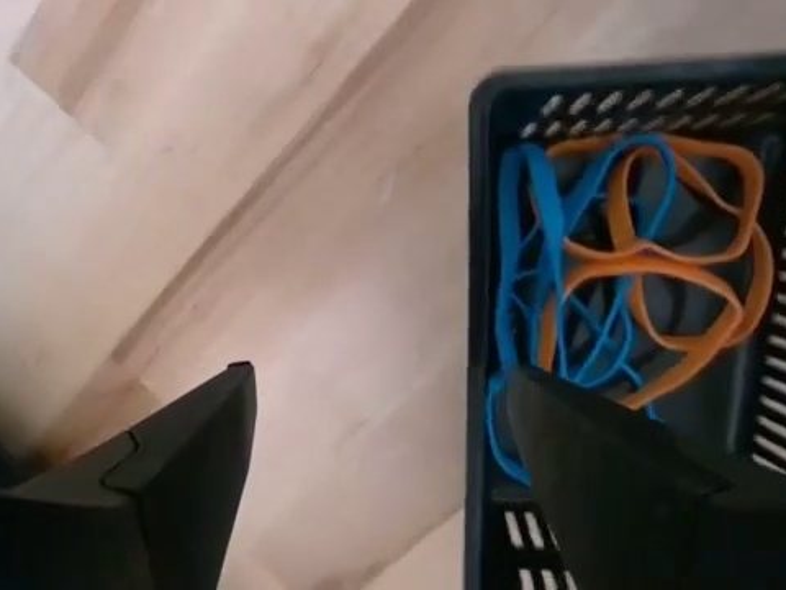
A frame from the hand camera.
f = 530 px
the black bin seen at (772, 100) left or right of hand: right
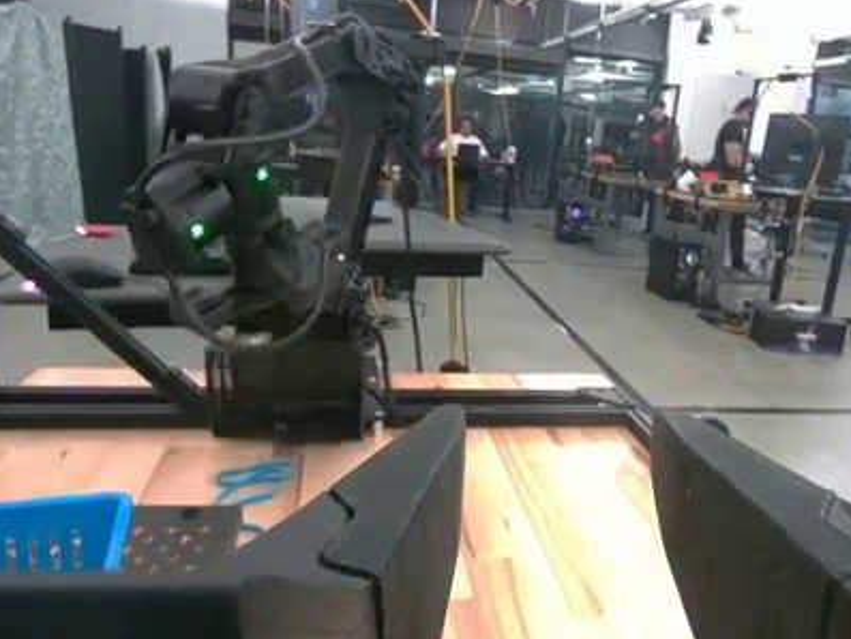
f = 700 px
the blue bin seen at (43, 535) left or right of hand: left
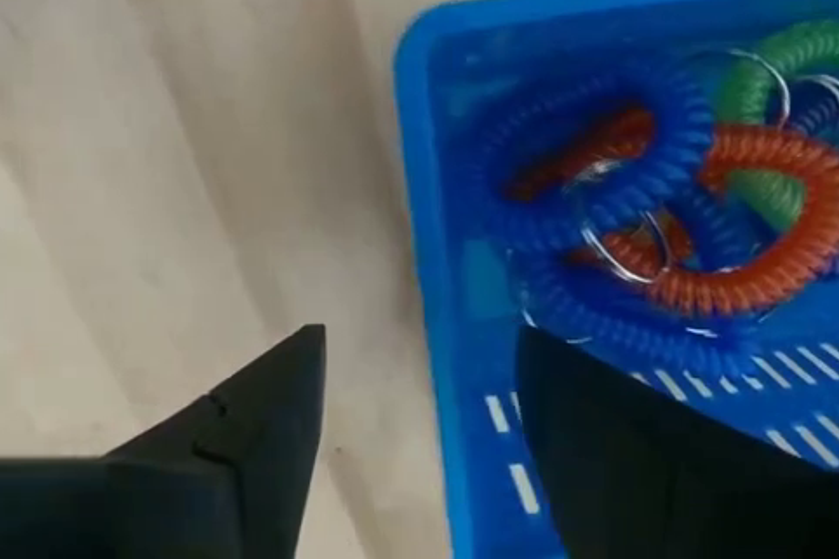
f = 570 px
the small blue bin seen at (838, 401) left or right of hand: right
